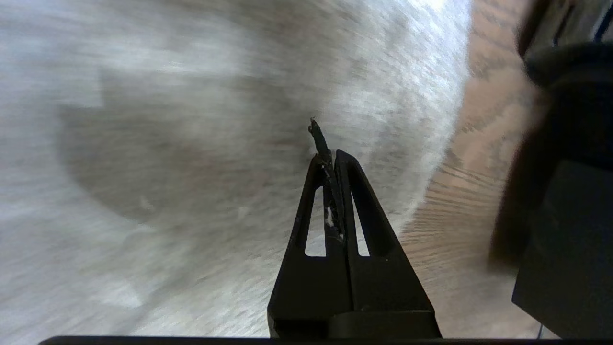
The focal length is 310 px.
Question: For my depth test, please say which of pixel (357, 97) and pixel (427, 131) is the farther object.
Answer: pixel (427, 131)

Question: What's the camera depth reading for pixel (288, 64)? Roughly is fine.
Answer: 14 centimeters

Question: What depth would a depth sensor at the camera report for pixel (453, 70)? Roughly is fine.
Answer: 20 centimeters

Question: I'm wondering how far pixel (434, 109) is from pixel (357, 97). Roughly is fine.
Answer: 7 centimeters

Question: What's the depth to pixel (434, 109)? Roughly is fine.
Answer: 20 centimeters

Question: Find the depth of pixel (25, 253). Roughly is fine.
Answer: 10 centimeters

